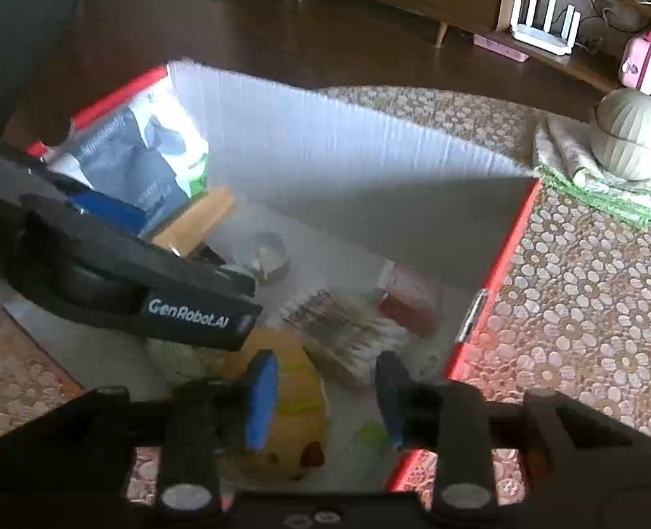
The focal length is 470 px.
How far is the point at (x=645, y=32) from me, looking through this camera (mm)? 1219
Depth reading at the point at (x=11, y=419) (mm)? 243
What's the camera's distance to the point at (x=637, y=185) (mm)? 390
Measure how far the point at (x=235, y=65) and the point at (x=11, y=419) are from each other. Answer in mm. 1725
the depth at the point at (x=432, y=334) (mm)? 284
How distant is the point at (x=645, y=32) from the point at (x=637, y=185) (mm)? 1360
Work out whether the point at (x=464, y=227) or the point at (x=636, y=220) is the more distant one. point at (x=636, y=220)
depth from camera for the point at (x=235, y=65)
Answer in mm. 1720
